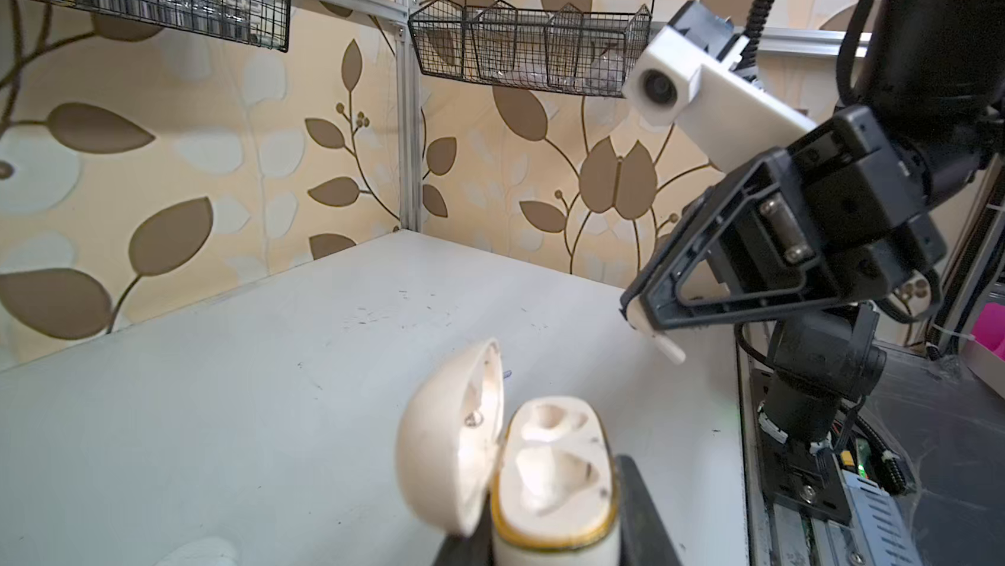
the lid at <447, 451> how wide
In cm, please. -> 2.0 cm
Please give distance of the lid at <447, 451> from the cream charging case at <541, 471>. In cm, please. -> 1.9 cm
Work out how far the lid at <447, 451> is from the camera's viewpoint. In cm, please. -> 6.6 cm
